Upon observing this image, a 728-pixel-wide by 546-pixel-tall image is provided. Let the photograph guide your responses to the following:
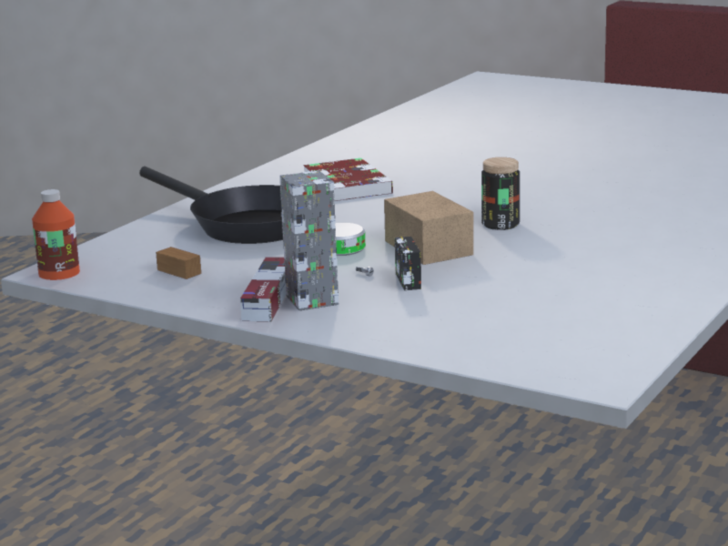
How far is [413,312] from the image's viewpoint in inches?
86.89

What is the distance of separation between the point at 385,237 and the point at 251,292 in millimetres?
397

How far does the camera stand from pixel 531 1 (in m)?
5.338

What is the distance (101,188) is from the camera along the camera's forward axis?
18.140 feet

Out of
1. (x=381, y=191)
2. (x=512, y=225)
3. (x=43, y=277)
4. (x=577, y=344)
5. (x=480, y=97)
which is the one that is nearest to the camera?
(x=577, y=344)

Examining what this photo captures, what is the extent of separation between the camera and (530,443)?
378.0 cm

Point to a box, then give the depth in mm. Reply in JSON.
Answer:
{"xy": [408, 263], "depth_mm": 2282}

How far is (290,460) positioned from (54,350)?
1.110 meters

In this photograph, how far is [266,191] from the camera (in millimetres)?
2724

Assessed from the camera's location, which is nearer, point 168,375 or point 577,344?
point 577,344

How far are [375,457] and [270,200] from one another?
3.964 ft

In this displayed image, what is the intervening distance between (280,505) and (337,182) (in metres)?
1.048

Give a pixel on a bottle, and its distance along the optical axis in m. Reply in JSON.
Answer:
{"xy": [55, 238], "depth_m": 2.373}

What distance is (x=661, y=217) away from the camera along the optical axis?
8.563 ft

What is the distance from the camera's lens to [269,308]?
218.2 centimetres

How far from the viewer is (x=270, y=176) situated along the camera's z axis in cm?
294.7

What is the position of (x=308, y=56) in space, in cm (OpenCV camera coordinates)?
(-20.7, -81.4, 538.1)

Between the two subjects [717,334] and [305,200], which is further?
[717,334]

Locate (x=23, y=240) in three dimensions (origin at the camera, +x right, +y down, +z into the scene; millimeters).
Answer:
(-1317, -125, 5524)
